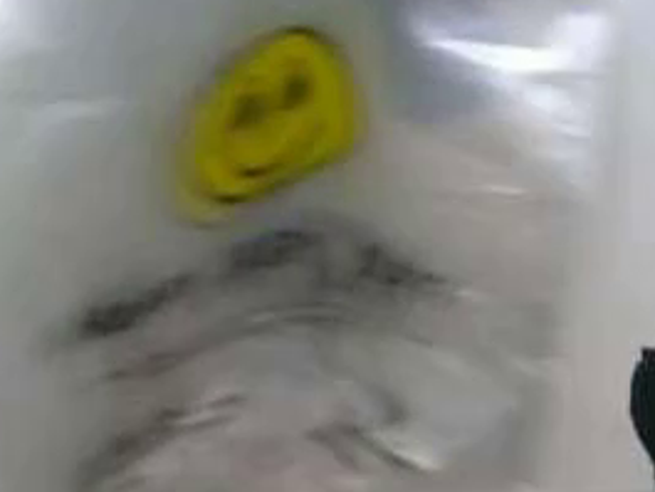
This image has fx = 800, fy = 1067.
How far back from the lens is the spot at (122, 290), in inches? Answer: About 13.2 in.
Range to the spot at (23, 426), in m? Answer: About 0.313 m.
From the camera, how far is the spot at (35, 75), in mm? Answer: About 274 mm.
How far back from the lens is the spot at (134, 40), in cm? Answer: About 30.2 cm.
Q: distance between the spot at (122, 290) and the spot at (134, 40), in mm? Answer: About 81 mm.
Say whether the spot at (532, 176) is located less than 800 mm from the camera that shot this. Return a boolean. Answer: True
